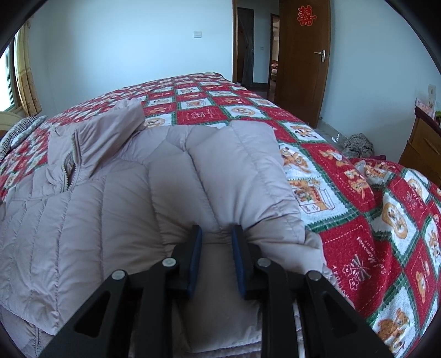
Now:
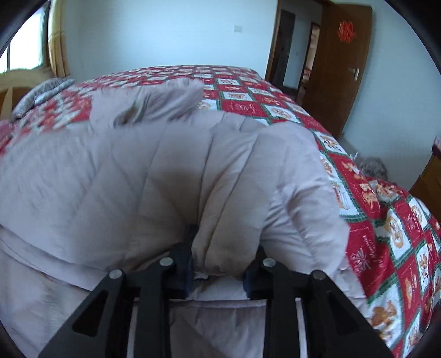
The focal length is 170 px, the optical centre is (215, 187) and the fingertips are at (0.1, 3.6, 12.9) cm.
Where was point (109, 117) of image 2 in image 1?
[61, 158]
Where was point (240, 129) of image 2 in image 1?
[185, 143]
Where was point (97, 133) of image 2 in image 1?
[53, 178]
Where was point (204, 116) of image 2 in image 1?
[149, 137]
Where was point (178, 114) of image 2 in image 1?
[120, 142]
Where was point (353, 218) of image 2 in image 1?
[341, 218]
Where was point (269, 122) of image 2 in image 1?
[228, 124]
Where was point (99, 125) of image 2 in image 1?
[55, 167]
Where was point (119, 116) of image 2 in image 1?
[69, 155]
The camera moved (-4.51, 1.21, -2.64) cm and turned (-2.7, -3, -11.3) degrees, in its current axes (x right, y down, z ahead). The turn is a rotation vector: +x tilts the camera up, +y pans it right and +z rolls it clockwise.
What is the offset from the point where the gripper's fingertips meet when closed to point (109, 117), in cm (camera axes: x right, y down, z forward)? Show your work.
Same point in image 1: (61, 158)
Lens distortion: too large to triangulate
Depth ≈ 20.7 cm
Right of the camera ≈ -16.5 cm
Down from the camera ≈ -10.8 cm
Offset = (right, down, depth) - fingertips = (-16.5, -10.8, 20.7) - (0.1, 3.6, 12.9) = (-16.6, -14.4, 7.8) cm
Between the fingers? no
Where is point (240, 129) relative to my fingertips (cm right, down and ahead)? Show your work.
Same point in image 1: (185, 143)
Lens distortion: small
Without the rotation = (185, 143) rotated by (2.7, 3, 11.3) degrees = (204, 130)
Parallax in x = 204 - 240 = -36 px
Pixels from centre = 204 - 215 = -11 px
Depth = (focal length * move right - pixels from centre * move ahead) / parallax = (170 * (-4.51) - (-11) * (-2.64)) / (-36) = (-766.7 - 29.04) / (-36) = -795.74 / (-36) = 22.1 cm
Right of the camera ≈ 3.3 cm
Down from the camera ≈ -8.0 cm
Offset = (right, down, depth) - fingertips = (3.3, -8.0, 22.1) - (0.1, 3.6, 12.9) = (3.2, -11.6, 9.2) cm
Between the fingers? no
